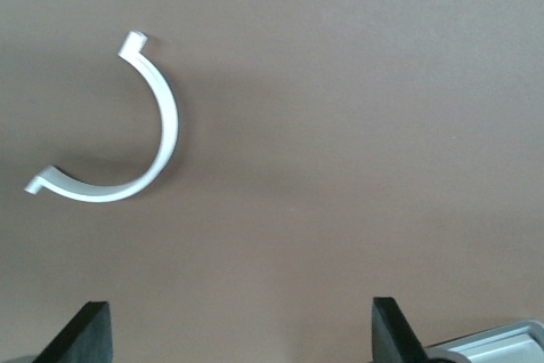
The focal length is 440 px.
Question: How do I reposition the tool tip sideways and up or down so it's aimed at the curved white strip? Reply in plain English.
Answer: Shift it 20.9 centimeters to the left and 0.3 centimeters up.

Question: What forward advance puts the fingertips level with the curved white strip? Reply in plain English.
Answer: Roughly 27.6 centimeters.

